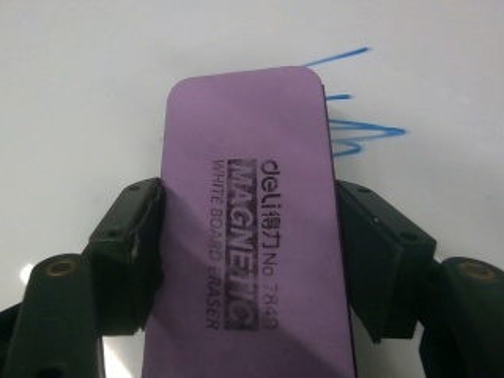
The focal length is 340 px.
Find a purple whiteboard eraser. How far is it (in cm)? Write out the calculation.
Pixel: (249, 318)
Opposite edges: (164, 222), (336, 222)
Size in the image = 336 - 164 = 172 px
Actual size ~ 4.2 cm
Distance from the camera = focal length * actual size / size in the image = 340 * 4.2 / 172 = 8.3 cm
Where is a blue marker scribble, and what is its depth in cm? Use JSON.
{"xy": [372, 131], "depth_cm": 12.8}
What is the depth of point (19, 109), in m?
0.164
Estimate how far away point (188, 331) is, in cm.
7.8
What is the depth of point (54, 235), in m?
0.135
